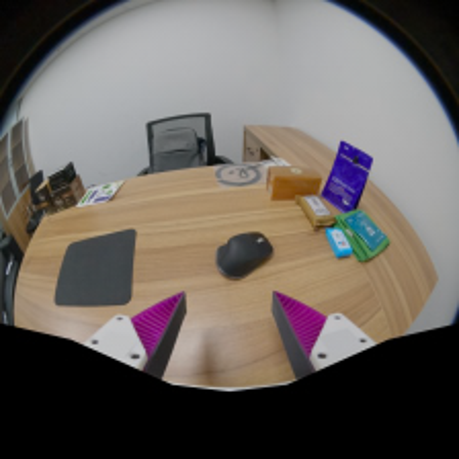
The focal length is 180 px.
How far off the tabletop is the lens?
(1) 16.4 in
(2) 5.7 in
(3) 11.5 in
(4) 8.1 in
(3)
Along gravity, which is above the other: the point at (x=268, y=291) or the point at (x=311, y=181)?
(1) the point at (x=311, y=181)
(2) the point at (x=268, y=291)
(1)
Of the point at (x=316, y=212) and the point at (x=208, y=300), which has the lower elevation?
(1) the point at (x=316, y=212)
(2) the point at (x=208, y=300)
(2)
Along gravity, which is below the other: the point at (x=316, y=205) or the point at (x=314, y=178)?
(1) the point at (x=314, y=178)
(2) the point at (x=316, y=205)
(2)
